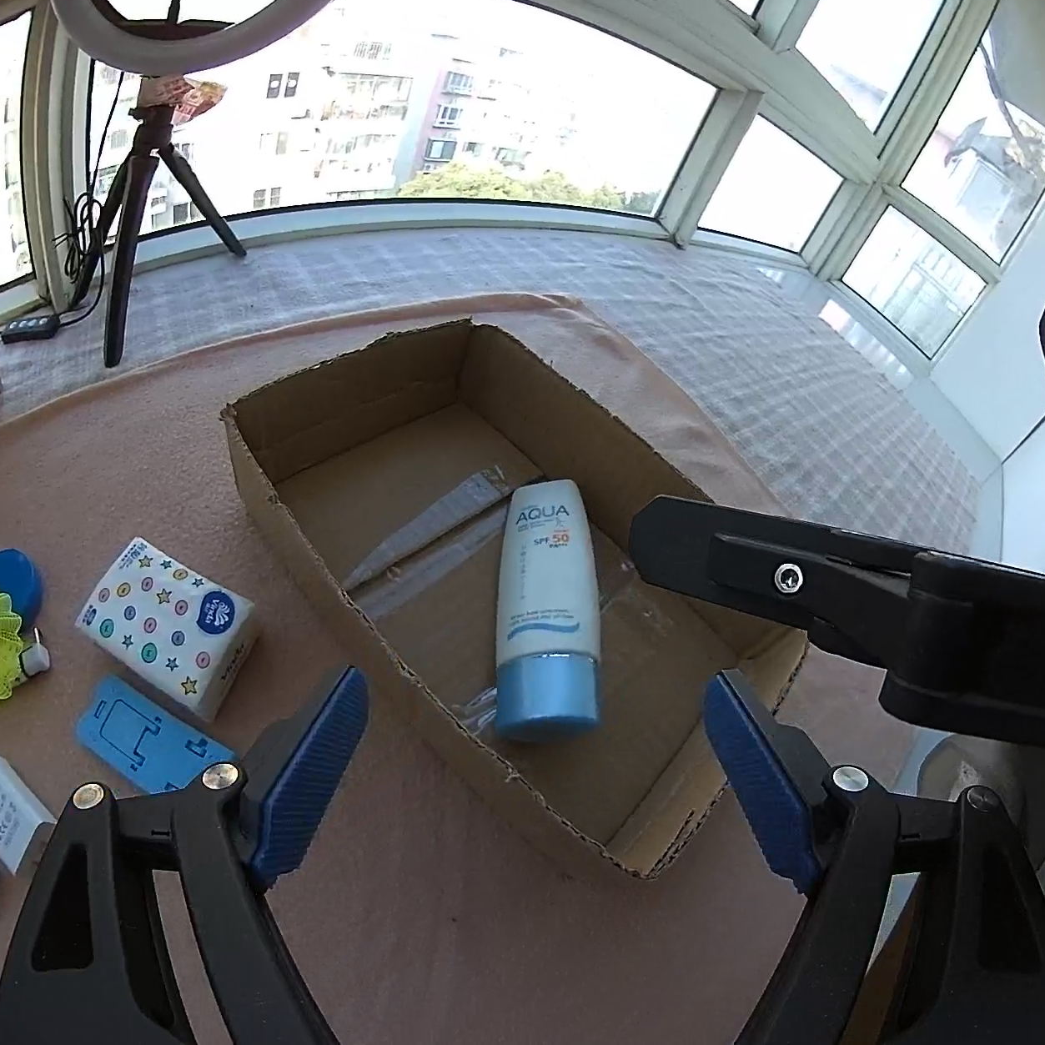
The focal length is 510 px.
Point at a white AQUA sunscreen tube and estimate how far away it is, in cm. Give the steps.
Position in the image: (549, 604)
Edges: (497, 609), (598, 611)
Apparent size = sqrt((598 - 497)**2 + (611 - 609)**2) = 101 px
Actual size ~ 4.5 cm
Distance from the camera = focal length * actual size / apparent size = 510 * 4.5 / 101 = 22.7 cm
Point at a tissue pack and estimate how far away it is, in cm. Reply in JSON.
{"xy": [166, 625], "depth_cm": 16.8}
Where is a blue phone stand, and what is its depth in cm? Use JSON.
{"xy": [151, 733], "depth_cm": 15.8}
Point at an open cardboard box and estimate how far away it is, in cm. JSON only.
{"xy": [284, 512], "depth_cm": 17.6}
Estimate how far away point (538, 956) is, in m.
0.159
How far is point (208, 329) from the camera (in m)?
0.319
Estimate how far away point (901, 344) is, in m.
1.086
